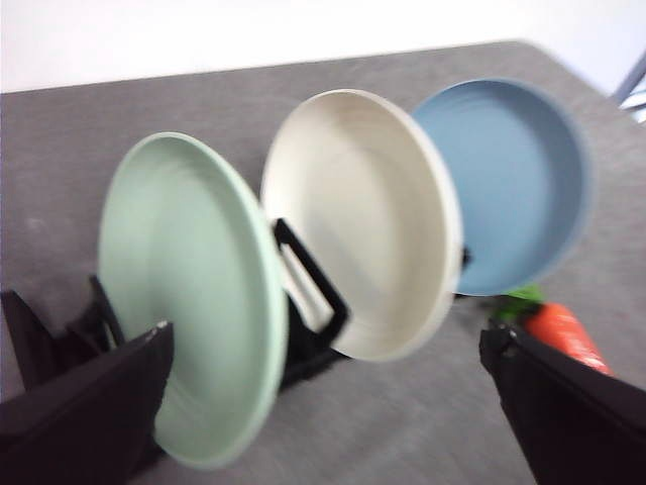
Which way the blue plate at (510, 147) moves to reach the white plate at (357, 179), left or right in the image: left.
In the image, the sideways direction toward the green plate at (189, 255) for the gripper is left.
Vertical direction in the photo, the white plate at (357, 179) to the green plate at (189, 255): down.
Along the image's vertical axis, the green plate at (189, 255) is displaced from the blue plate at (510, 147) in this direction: down.
